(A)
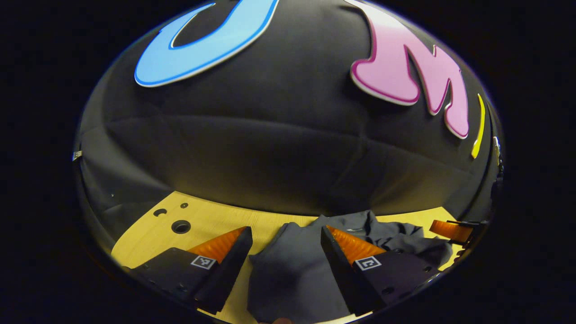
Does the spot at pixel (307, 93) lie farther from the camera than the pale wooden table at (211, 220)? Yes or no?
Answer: No.
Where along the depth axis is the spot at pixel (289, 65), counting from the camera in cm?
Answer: 13.1 centimeters.
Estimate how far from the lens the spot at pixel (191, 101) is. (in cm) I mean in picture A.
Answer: 15.6 centimeters.
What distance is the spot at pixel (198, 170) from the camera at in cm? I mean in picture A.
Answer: 24.4 centimeters.
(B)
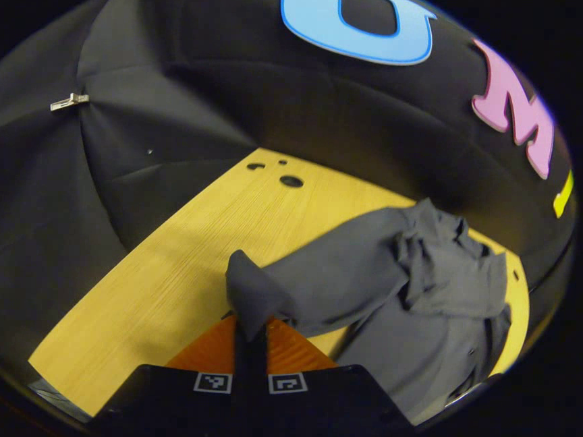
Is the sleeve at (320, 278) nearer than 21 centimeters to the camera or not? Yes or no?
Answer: No.
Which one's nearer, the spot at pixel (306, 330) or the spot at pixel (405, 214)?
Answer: The spot at pixel (306, 330).
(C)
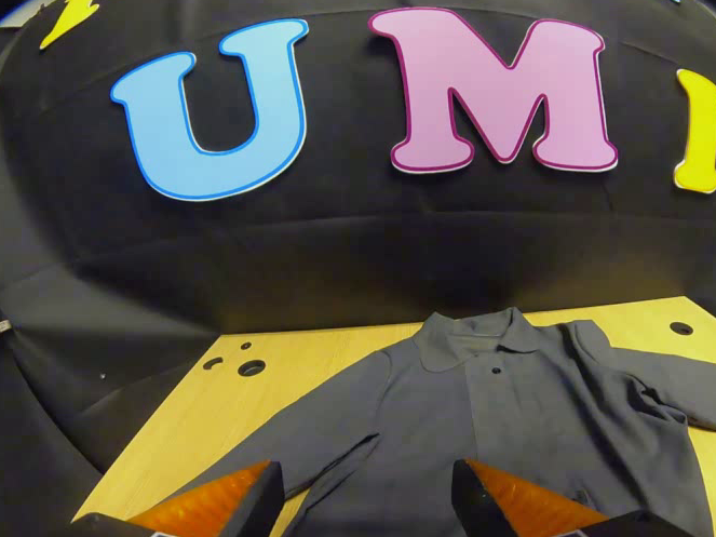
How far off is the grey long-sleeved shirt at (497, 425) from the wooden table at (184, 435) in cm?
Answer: 43.2 centimeters.
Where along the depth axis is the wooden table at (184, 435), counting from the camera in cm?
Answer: 40.5 centimeters.
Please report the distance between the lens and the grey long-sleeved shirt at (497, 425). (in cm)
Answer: 32.8 centimeters.
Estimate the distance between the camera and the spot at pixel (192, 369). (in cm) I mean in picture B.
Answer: 6.3 centimeters.
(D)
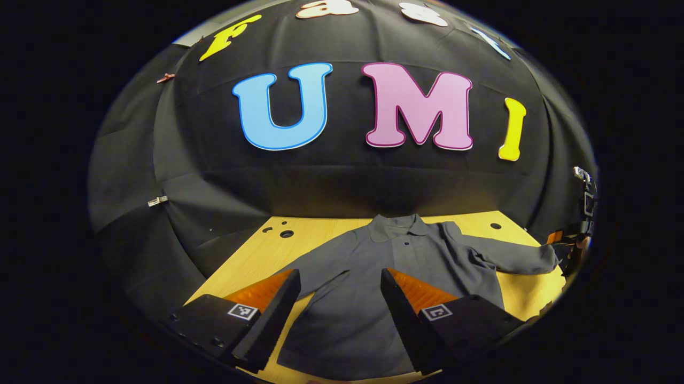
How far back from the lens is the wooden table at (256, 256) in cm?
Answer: 45.8 centimeters.
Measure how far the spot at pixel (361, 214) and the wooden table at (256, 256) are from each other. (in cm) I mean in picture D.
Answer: 39.9 centimeters.
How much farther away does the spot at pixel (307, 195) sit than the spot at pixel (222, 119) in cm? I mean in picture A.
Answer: 9.0 centimeters.
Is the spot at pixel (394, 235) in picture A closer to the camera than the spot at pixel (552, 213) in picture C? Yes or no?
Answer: Yes.
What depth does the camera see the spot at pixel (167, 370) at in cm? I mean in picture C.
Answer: 66.7 centimeters.
